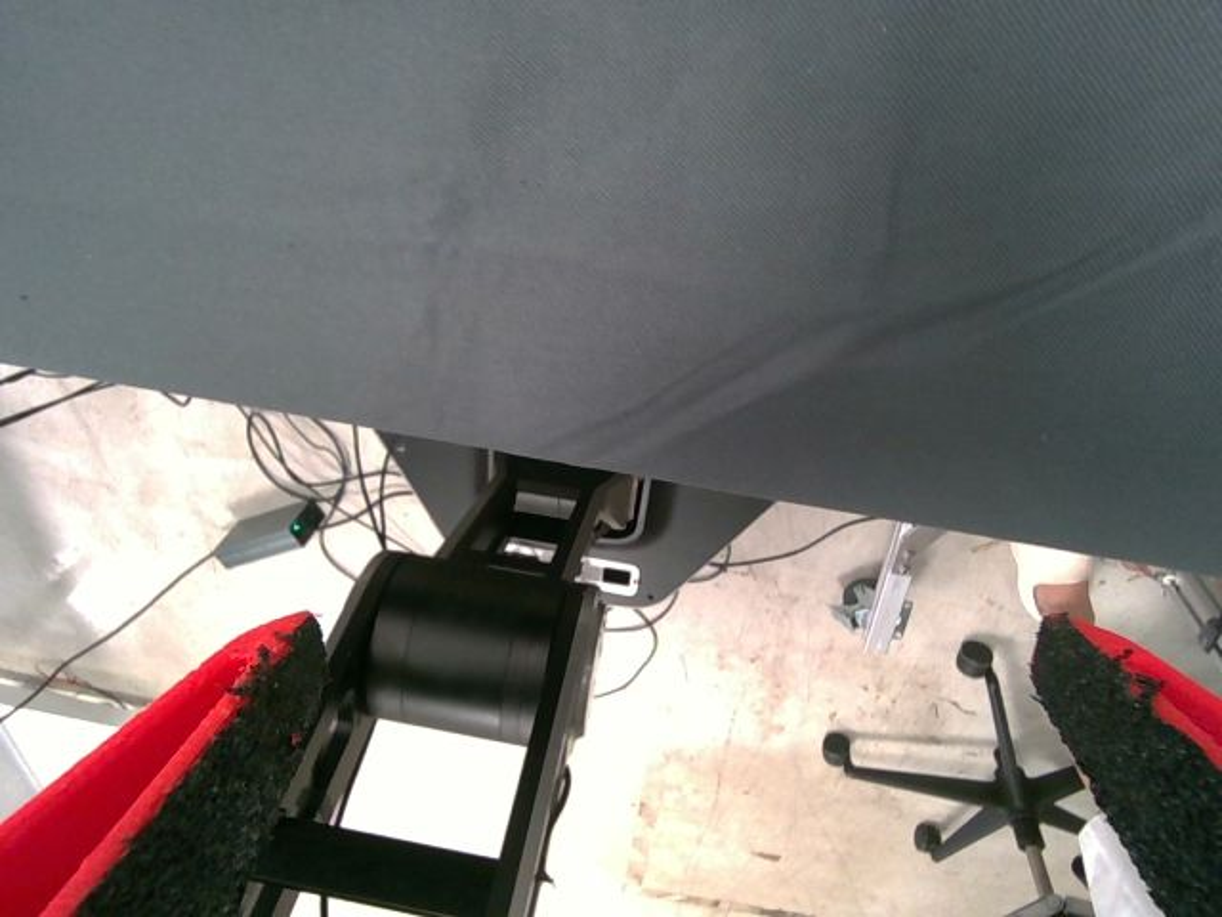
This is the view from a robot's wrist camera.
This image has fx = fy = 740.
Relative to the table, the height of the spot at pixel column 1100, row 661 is 5.0 in.
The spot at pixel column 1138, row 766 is 5.4 in above the table.
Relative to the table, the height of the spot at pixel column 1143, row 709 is 5.3 in.
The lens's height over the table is 7.5 in.
